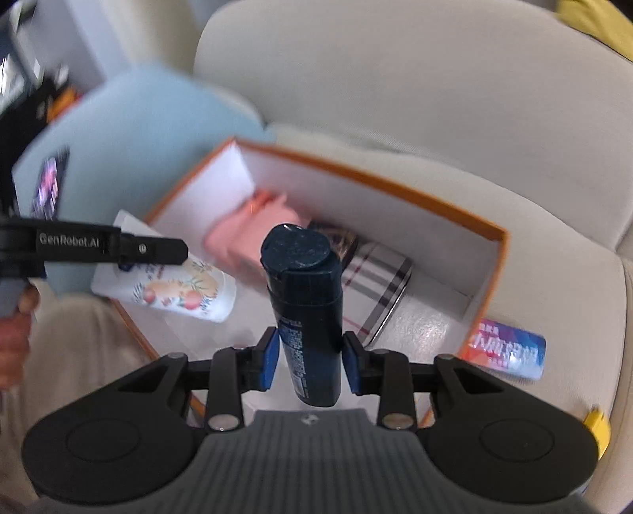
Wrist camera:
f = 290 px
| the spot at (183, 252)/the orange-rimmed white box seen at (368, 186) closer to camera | spot at (183, 252) |
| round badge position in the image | Not in the image. |
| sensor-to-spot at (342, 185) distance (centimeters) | 27.7 |
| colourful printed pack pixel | (510, 352) |
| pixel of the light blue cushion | (131, 158) |
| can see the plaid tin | Yes. |
